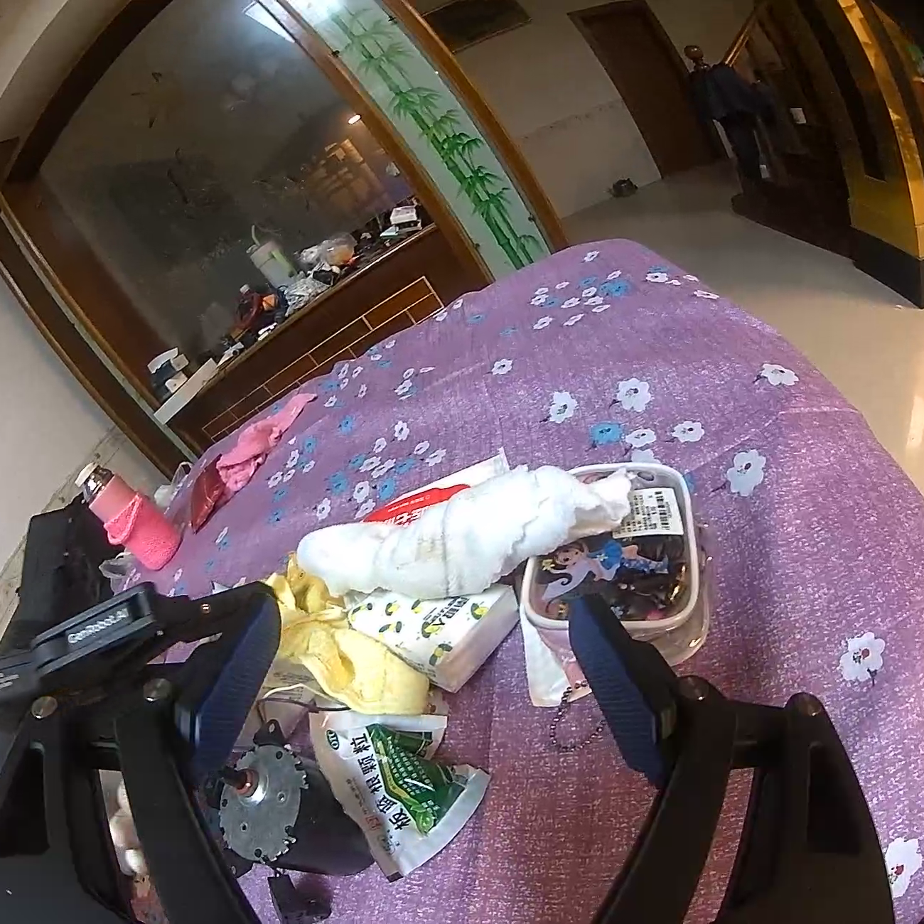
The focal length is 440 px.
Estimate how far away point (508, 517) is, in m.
0.163
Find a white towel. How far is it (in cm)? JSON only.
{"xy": [463, 534], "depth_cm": 17.4}
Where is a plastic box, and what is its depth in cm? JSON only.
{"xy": [634, 569], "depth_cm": 14.1}
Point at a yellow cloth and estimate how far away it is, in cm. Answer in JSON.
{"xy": [350, 662], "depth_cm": 18.3}
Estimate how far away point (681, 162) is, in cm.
290.6
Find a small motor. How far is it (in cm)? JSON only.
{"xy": [278, 811], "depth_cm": 12.3}
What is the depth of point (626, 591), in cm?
13.5
